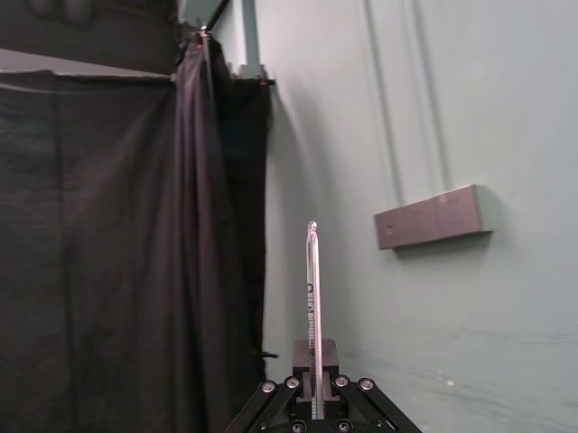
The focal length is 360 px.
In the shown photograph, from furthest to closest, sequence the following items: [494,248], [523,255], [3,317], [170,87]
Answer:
[170,87] → [3,317] → [494,248] → [523,255]

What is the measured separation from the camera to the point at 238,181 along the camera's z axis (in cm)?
126.9

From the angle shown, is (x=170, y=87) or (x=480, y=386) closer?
(x=480, y=386)

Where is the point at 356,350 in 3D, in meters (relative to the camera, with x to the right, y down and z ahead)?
(0.176, 0.354, 0.979)

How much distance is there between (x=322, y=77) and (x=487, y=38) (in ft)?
1.770

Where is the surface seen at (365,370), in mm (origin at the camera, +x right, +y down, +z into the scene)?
(194, 396, 946)

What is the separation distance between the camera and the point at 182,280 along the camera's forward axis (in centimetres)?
101.7

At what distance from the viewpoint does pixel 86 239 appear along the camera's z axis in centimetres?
109.5

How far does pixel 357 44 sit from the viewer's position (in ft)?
3.150

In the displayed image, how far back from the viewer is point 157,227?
1.162 meters

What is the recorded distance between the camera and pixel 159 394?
1035 mm

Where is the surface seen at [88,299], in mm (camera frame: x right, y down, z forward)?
(-617, 233, 1070)

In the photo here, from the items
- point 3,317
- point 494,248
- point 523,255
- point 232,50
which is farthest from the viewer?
point 232,50

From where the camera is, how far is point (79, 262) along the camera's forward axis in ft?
3.541

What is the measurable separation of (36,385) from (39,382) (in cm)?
1.1

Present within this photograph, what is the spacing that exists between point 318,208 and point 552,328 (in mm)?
694

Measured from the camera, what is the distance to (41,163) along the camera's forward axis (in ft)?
3.595

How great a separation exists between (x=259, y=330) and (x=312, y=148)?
628mm

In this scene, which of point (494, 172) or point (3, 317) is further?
point (3, 317)

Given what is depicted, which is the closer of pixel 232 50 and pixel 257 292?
pixel 257 292

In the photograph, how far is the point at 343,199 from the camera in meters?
1.019

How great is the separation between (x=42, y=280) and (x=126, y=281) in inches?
9.06

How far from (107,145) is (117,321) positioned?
56.8cm
